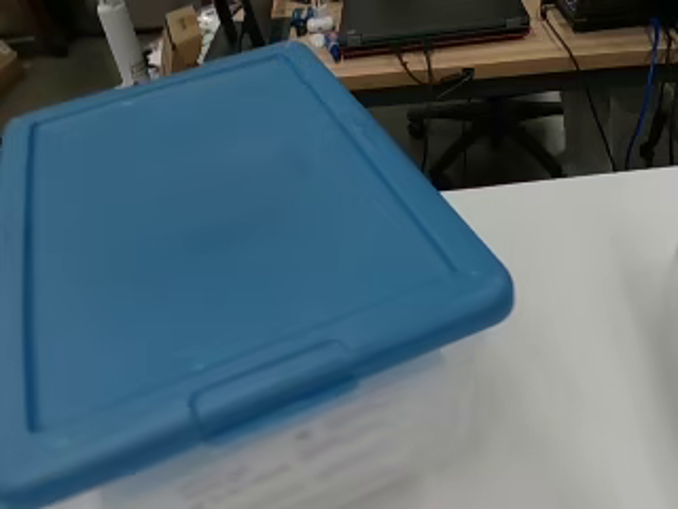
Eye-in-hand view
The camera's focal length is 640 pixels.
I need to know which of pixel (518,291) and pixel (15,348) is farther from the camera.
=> pixel (518,291)
